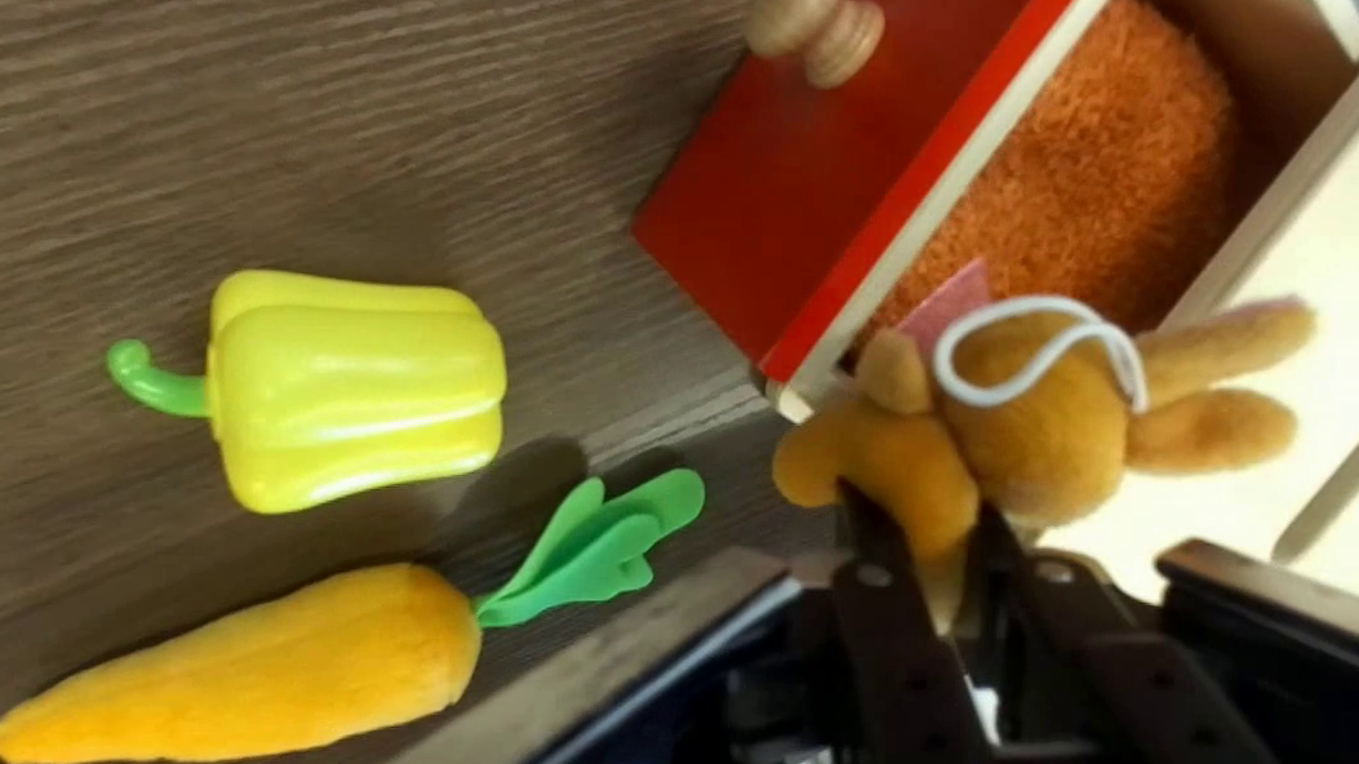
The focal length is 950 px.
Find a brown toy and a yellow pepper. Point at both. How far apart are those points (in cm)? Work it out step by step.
Brown toy: at (1034, 453), depth ≈ 14.8 cm
Yellow pepper: at (345, 391), depth ≈ 19.1 cm
Gap in the image plane ≈ 12.7 cm
Depth gap = 19.1 − 14.8 = 4.3 cm
Straight-line distance = √(gap in the image plane² + depth gap²) = √(12.7² + 4.3²) = 13.4 cm
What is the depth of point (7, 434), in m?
0.212
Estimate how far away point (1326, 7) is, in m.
0.169
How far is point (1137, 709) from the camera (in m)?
0.096
